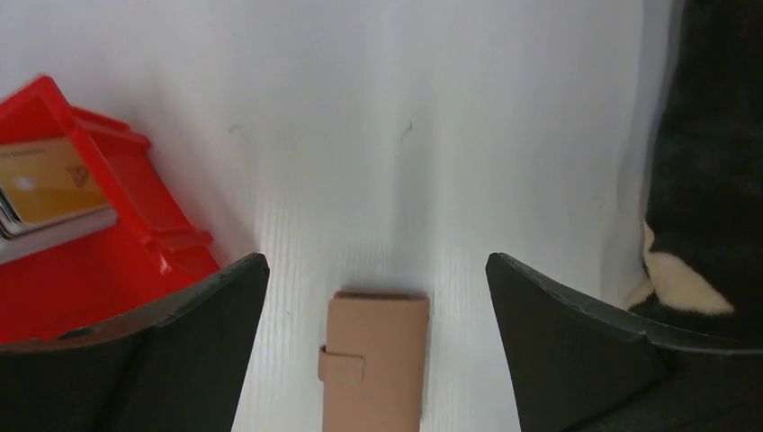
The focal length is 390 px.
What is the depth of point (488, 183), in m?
0.304
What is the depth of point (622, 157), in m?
0.302
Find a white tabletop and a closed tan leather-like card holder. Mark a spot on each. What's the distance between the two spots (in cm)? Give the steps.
White tabletop: pixel (360, 108), depth ≈ 30.4 cm
Closed tan leather-like card holder: pixel (376, 360), depth ≈ 28.0 cm
Difference across the image ≈ 18.9 cm
Depth difference = 30.4 - 28.0 = 2.4 cm
Total distance = √(difference across the image² + depth difference²) = √(18.9² + 2.4²) = 19.1 cm
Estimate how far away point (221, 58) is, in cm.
30.5
